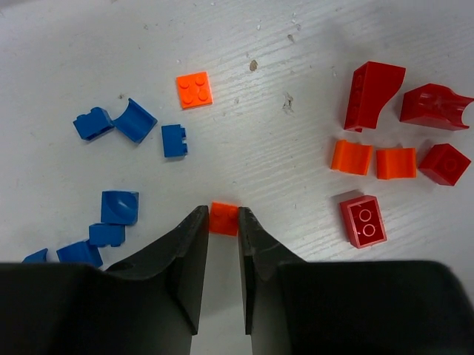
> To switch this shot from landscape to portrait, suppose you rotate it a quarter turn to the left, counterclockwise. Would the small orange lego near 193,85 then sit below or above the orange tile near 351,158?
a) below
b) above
a
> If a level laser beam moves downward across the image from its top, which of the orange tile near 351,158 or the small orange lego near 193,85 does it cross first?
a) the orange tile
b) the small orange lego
b
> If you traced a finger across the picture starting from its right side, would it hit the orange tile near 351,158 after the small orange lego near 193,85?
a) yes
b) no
b
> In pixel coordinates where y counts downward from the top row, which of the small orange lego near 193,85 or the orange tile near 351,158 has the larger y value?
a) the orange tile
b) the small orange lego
a
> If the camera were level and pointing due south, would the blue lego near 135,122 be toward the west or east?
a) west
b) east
b
